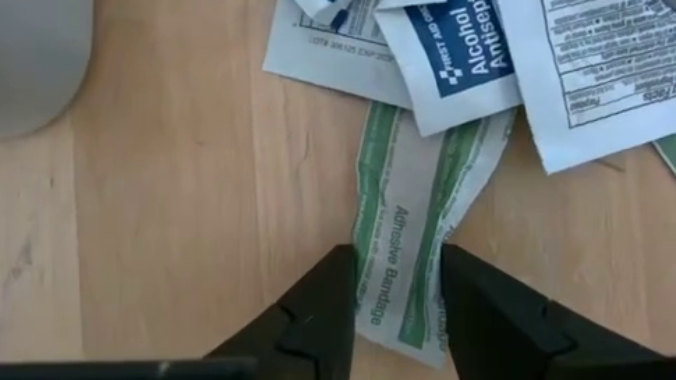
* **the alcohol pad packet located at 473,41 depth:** 8 cm
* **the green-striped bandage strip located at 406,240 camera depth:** 9 cm
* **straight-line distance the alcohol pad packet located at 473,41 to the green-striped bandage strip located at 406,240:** 4 cm
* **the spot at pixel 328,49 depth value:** 9 cm
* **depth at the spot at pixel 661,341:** 9 cm
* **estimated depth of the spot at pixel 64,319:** 10 cm
